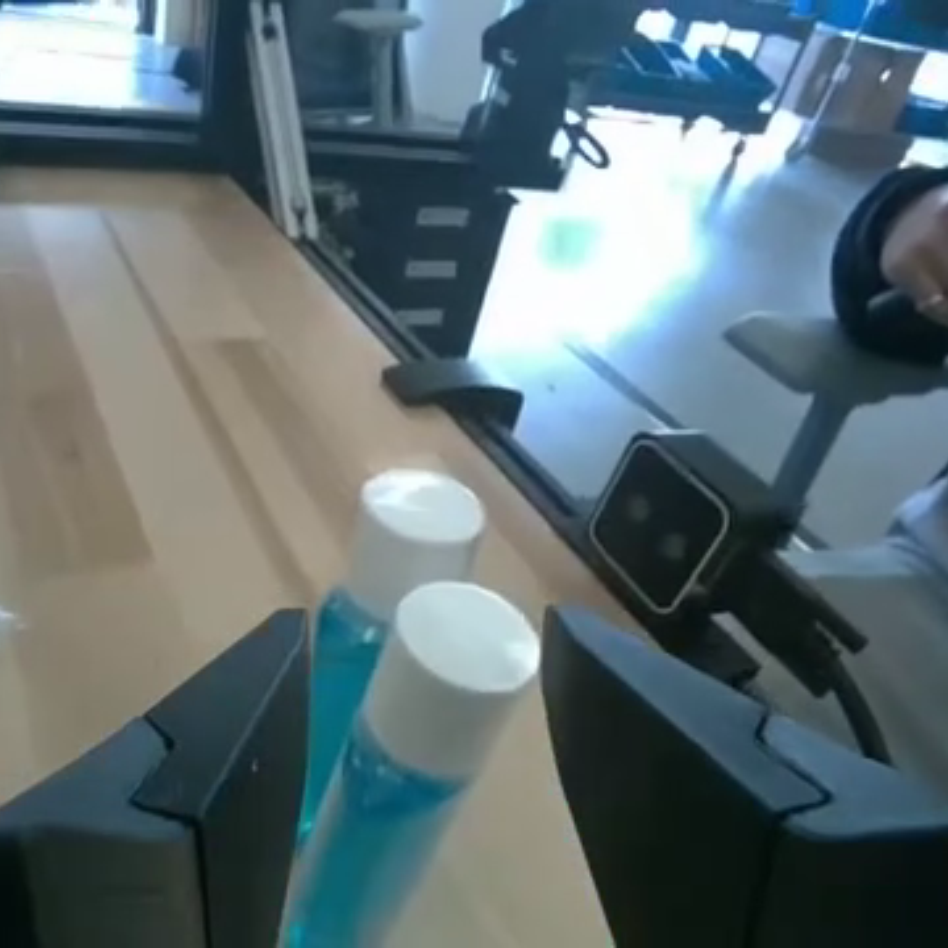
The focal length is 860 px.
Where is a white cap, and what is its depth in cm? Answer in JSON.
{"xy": [462, 654], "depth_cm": 12.3}
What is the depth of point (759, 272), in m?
3.10
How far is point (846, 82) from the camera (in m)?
4.45
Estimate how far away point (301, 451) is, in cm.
32.2
